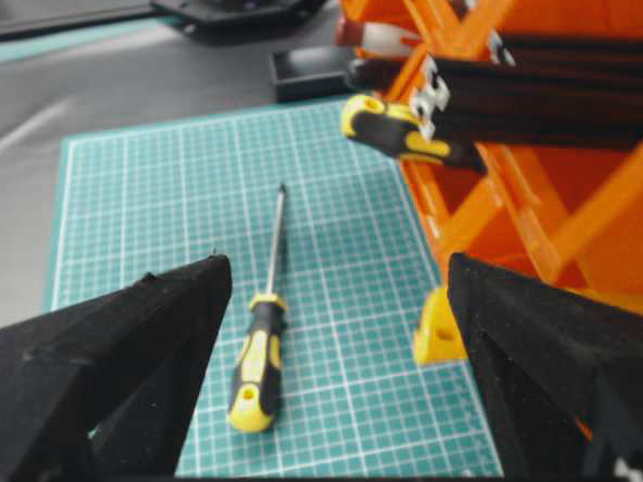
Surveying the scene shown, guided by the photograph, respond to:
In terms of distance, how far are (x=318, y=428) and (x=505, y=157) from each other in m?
0.239

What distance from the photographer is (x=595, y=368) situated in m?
0.085

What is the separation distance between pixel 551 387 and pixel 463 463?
33.4 cm

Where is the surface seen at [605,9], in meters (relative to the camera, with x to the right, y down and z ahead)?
(0.103, -0.084, 0.257)

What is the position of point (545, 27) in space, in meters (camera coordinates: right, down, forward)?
(0.081, -0.077, 0.257)

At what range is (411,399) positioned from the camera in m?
0.436

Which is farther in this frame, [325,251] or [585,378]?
[325,251]

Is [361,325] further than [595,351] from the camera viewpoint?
Yes

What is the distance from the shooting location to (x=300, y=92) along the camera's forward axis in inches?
24.24

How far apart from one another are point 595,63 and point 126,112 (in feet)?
1.490

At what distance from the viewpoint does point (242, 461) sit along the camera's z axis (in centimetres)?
41.2

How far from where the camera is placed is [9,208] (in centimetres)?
54.2

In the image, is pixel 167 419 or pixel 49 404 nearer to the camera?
pixel 49 404

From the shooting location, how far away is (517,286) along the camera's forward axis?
0.121m

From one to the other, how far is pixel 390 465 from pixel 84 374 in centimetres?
35.3

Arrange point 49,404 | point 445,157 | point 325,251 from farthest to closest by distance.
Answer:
point 325,251 > point 445,157 > point 49,404

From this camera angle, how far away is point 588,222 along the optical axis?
7.91 inches

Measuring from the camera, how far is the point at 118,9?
708 mm

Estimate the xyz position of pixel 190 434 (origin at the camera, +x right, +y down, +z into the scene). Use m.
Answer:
(-0.078, 0.115, 0.423)

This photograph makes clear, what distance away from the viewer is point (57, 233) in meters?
0.525

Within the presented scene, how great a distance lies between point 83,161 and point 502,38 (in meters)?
0.415

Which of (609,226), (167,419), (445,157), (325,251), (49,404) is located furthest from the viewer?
(325,251)

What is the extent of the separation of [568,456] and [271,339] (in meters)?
0.339
